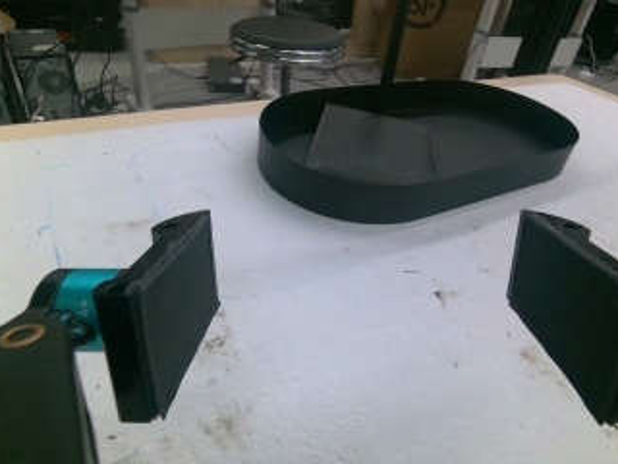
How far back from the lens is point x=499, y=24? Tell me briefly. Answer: 216 centimetres from the camera.
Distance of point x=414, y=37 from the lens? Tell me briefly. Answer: Point x=414, y=37 sits about 234 centimetres away.
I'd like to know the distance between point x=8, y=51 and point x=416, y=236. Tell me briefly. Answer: roughly 151 centimetres
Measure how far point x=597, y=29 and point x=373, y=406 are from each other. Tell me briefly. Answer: I get 422 centimetres.
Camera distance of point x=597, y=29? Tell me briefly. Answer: That's 326 centimetres.
